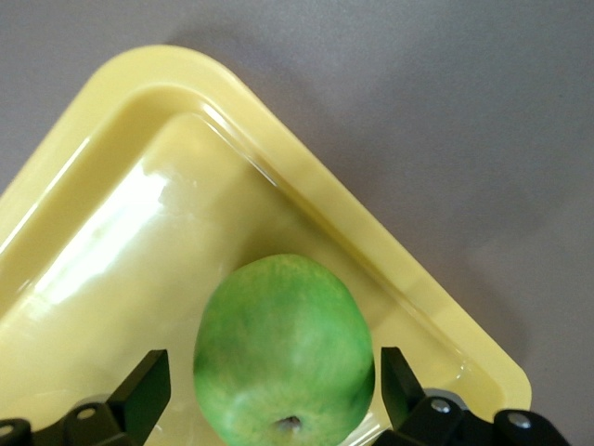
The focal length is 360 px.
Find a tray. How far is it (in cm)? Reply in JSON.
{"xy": [139, 214], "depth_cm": 17.2}
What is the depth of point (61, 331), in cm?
19.4
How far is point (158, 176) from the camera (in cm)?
16.5
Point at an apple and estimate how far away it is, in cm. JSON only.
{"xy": [283, 349], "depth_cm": 12.4}
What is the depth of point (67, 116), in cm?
12.5
